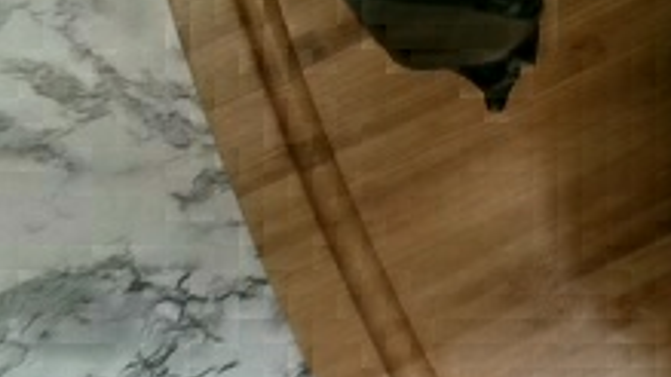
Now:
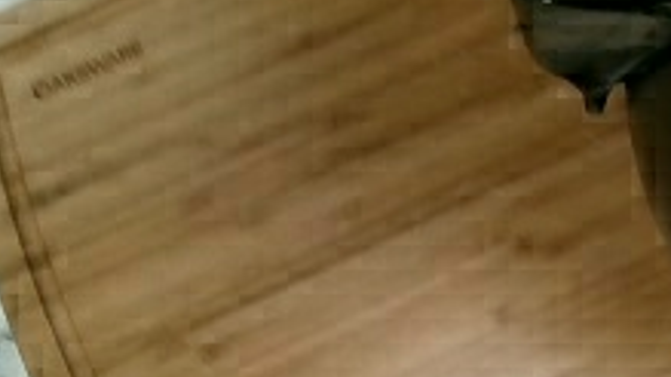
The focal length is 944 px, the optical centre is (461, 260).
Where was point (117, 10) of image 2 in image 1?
out of view
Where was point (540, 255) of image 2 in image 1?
out of view
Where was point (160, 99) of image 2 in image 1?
out of view
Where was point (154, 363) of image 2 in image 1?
[524, 333]
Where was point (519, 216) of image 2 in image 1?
out of view
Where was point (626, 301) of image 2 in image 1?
out of view
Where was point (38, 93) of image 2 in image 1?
out of view
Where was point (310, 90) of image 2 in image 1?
out of view
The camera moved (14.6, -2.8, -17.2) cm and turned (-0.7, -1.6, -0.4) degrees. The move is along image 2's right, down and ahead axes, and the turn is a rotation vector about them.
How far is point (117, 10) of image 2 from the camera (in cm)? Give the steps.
In image 1: out of view, so can't triangulate
Depth: about 40.8 cm
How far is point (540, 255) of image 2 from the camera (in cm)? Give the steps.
In image 1: out of view, so can't triangulate
Depth: about 39.4 cm
